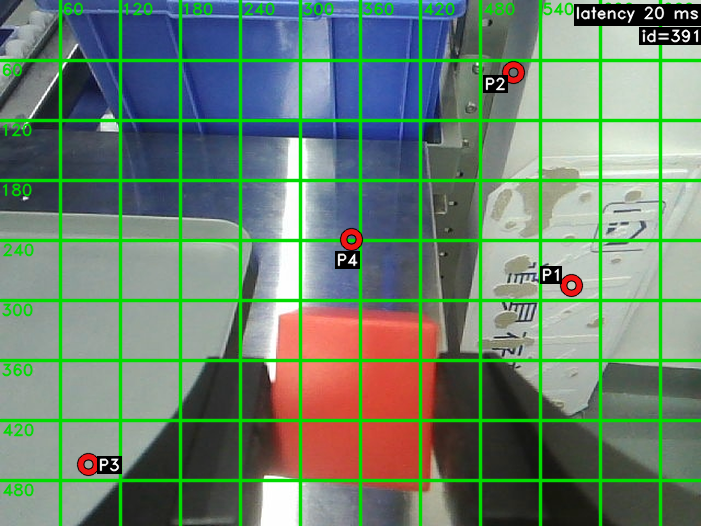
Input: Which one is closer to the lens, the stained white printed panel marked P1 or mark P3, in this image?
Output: mark P3
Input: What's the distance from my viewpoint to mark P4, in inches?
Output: 17.1
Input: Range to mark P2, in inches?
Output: 29.7
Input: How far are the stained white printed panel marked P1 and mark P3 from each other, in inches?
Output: 33.3
